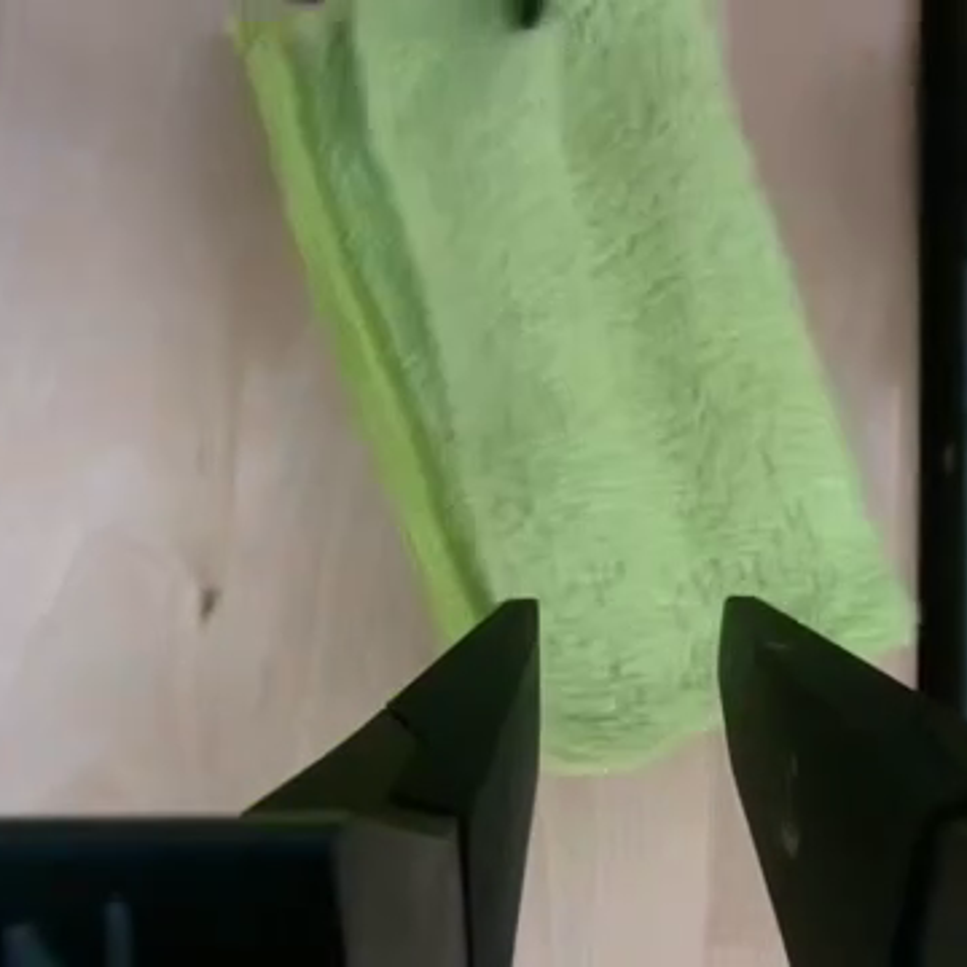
From the wrist camera view, is the black frame rail near (944, 404) on the gripper's left side? Write 1 for yes and 0 for no. 0
Please estimate how far the black frame rail near (944, 404) lies ahead of the gripper tips along its pointing axis. Answer in centimeters. 9.7
Vertically, in the gripper's view, how far is the black frame rail near (944, 404) from the jaws' center line (centimeters)? 0.7 up
